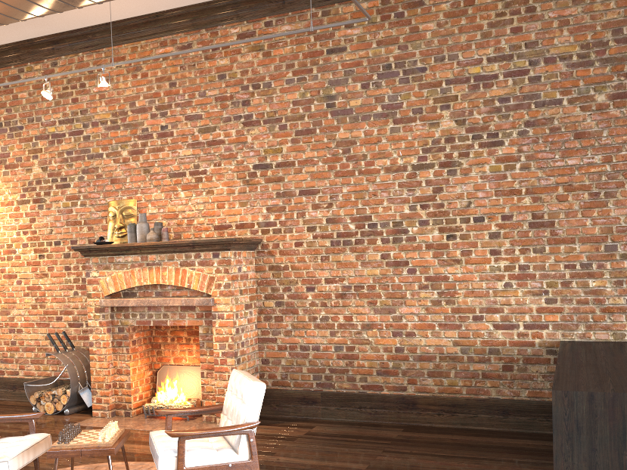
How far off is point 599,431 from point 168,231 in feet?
16.8

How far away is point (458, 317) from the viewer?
636 centimetres

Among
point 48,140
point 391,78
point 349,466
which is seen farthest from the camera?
point 48,140

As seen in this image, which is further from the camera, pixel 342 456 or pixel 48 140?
pixel 48 140

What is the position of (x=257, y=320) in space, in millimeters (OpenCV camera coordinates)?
(-600, 920, 7123)

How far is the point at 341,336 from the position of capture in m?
6.78

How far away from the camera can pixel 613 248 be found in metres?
5.91

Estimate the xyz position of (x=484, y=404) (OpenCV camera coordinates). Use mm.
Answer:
(1605, 1594, 6240)

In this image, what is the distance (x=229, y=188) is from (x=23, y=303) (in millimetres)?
3220

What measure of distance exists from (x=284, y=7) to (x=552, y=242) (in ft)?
11.6

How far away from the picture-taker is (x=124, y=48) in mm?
7798

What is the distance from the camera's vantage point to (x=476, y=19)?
6.39 m

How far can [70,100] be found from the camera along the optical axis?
8073mm

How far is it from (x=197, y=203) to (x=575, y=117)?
3898 millimetres

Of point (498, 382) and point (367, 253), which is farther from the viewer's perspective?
point (367, 253)

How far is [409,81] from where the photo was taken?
6.59 metres

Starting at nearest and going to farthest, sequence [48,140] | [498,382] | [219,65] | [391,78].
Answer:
[498,382] < [391,78] < [219,65] < [48,140]

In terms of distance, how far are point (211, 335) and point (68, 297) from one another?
7.55ft

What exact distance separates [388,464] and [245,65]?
14.2 feet

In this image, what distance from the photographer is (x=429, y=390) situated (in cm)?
644

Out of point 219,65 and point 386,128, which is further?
point 219,65

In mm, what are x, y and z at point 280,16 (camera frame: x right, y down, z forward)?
(-339, -2246, 7098)

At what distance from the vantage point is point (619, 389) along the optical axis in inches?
150
